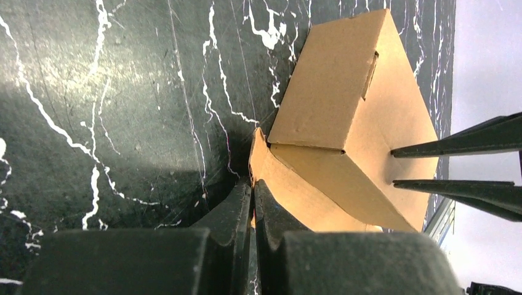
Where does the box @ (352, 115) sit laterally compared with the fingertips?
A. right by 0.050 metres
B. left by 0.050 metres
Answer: A.
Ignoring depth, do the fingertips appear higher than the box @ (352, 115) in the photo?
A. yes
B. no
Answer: B.
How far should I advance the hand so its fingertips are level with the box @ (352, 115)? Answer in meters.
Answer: 0.015 metres
